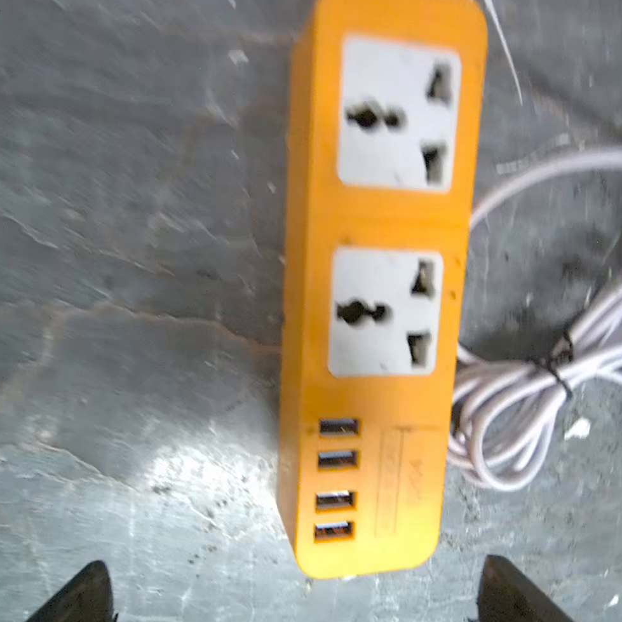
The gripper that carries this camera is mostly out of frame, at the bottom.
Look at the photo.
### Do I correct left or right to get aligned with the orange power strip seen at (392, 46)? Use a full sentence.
The orange power strip seen at (392, 46) lies to the gripper's right.

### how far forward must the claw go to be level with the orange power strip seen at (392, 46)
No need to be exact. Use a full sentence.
To be level with the orange power strip seen at (392, 46), the gripper must still advance 0.07 m.

